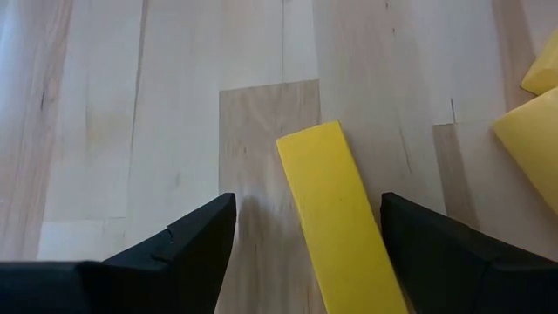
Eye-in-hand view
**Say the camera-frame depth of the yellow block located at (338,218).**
9 cm.

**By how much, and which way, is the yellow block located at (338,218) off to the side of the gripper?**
Right 1 cm.

